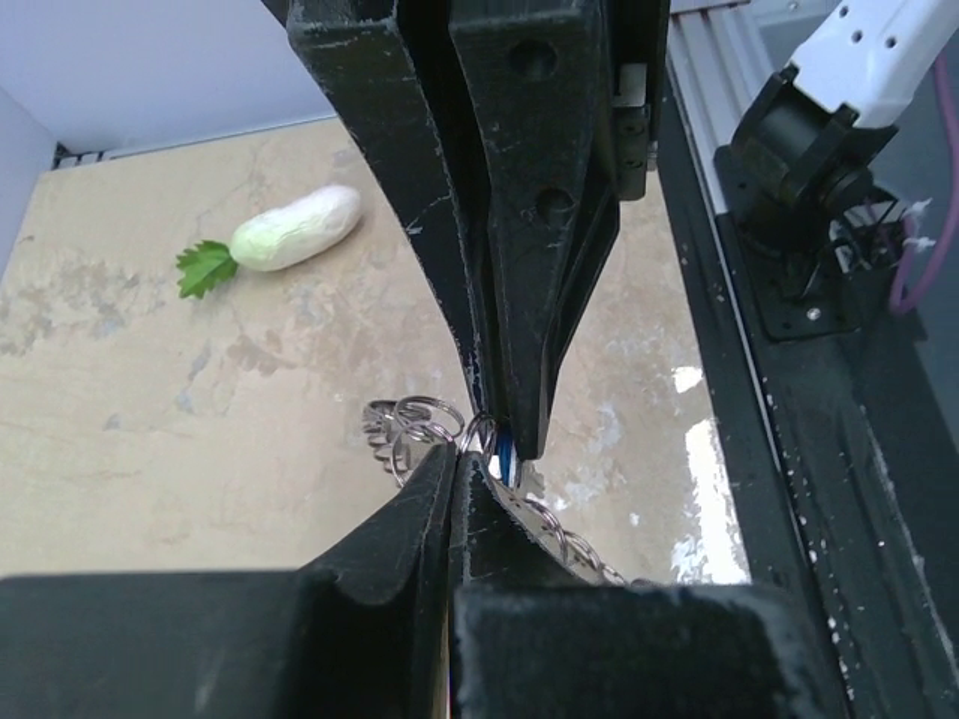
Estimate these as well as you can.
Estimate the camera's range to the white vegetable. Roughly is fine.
53 cm

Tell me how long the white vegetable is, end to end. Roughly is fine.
13 cm

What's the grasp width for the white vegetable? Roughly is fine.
5 cm

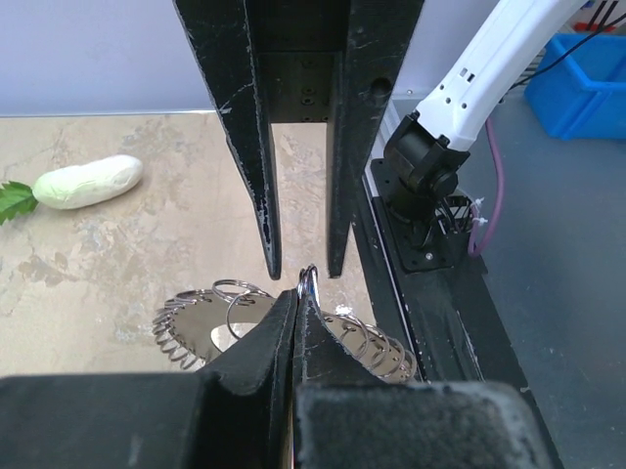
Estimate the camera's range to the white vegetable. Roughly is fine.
47 cm

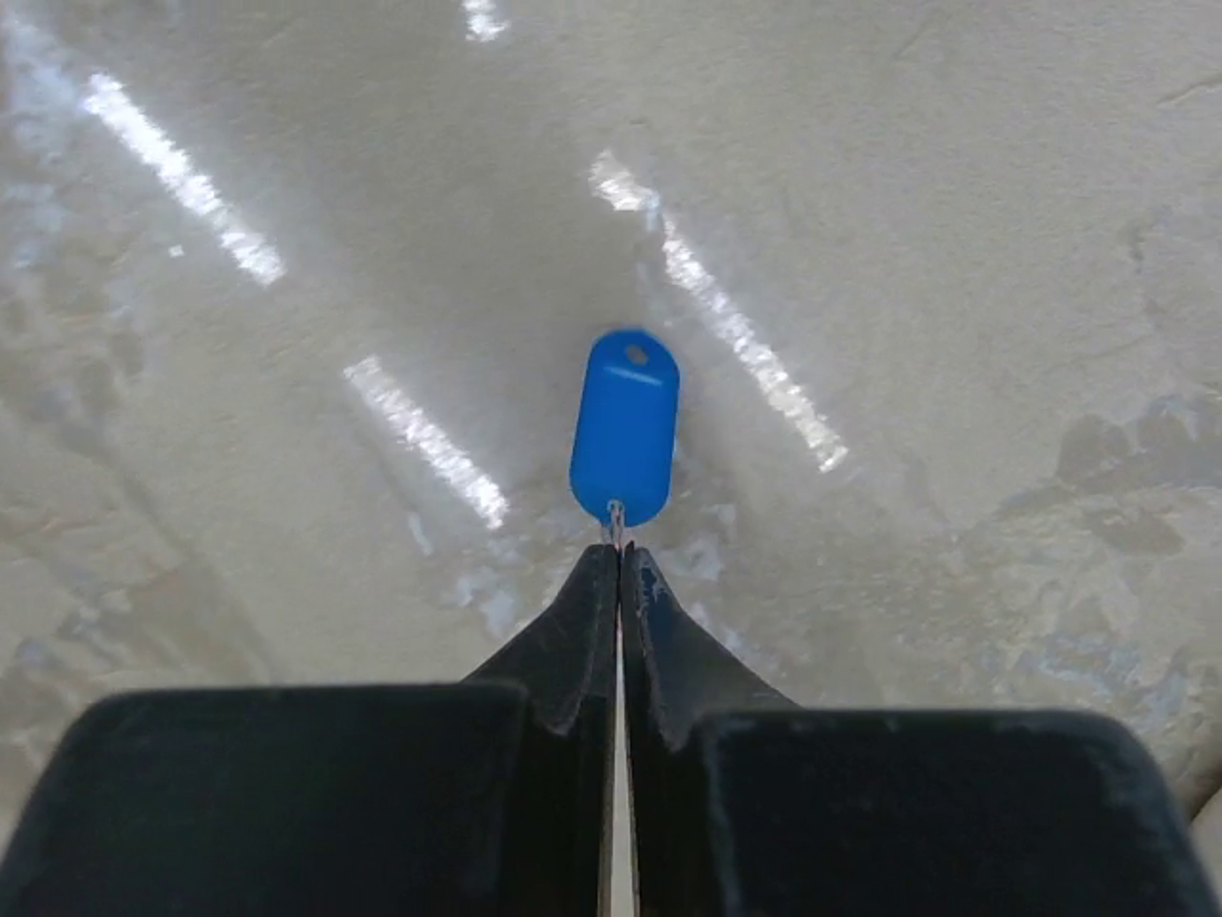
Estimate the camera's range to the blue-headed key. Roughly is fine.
16 cm

